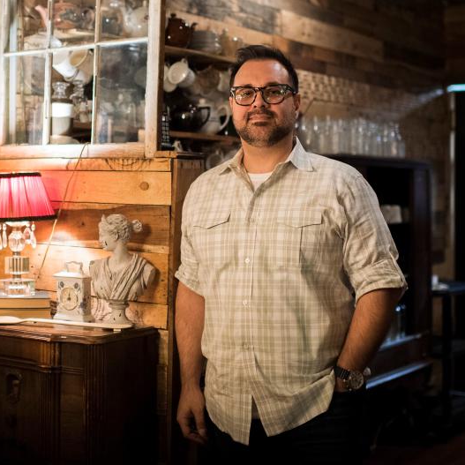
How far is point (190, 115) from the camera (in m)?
3.95
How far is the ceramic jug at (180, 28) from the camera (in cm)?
395.5
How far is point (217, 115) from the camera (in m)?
4.13
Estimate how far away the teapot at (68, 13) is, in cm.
375.0
